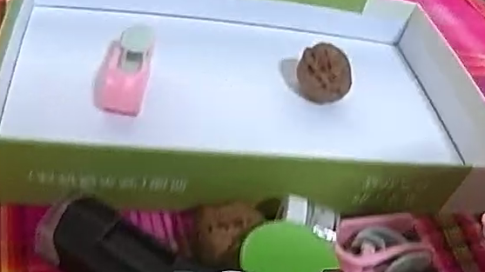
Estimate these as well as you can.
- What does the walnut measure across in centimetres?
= 2.9
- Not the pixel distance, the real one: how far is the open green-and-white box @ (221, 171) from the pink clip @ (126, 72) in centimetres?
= 7.0
